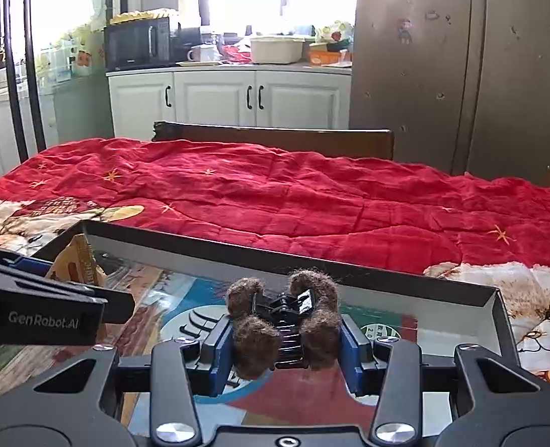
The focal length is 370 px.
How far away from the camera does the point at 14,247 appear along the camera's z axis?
31.8 cm

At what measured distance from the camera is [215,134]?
69.2cm

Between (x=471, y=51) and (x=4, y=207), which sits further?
(x=471, y=51)

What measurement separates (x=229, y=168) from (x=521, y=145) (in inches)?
44.97

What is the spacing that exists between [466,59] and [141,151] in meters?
1.07

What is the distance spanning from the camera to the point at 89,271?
0.19 metres

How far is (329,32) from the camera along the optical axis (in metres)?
1.65

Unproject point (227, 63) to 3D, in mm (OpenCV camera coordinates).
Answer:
(-239, -789, 1722)

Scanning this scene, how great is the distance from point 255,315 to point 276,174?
13.21 inches

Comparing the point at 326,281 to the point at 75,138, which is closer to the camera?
the point at 326,281

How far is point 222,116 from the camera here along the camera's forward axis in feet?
5.86

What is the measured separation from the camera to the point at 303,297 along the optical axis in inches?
5.46

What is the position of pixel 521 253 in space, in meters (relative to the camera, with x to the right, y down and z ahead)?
(0.232, 0.027, 0.299)

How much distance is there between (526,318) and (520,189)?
279 millimetres

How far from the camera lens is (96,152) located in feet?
1.81

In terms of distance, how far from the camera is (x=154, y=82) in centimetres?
180.3

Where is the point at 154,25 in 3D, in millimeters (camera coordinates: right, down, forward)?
(-624, -1013, 1665)

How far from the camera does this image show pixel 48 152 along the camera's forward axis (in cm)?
56.9

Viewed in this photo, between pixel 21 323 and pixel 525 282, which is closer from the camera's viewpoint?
pixel 21 323

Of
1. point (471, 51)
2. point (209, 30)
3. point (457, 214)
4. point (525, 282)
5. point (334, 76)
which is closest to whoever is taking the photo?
point (525, 282)

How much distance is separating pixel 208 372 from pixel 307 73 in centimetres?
166.6

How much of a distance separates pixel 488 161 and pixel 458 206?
0.97 metres

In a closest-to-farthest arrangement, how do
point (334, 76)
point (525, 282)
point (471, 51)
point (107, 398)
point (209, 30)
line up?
point (107, 398), point (525, 282), point (471, 51), point (334, 76), point (209, 30)
